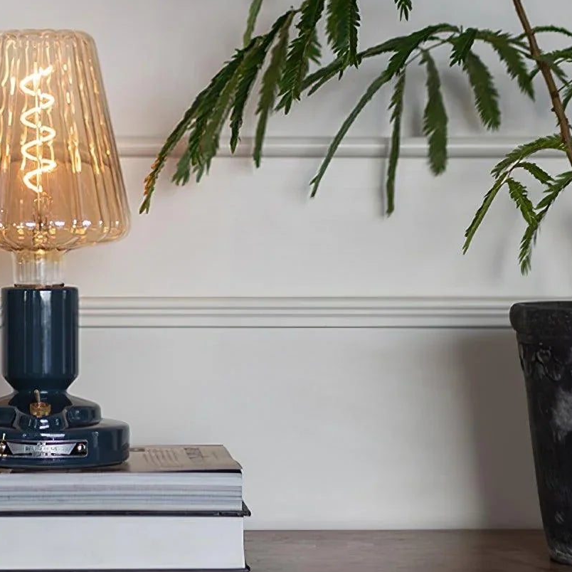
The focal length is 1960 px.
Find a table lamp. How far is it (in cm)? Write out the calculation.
Position in the image: (40, 221)
Edge pixels: (36, 31), (40, 469)
Apparent span = √((40 - 36)² + (469 - 31)²) = 438 px
Real span ≈ 27.6 cm
Depth = focal length × real span / apparent span = 1960 × 27.6 / 438 = 123.5 cm
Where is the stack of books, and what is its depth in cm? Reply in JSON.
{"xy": [65, 507], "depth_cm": 117.9}
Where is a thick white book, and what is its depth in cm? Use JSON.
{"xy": [51, 549], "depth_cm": 117.8}
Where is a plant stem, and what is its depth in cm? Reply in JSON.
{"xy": [541, 59], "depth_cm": 123.9}
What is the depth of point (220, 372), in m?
1.363
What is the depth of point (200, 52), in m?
1.387
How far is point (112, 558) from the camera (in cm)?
118.1
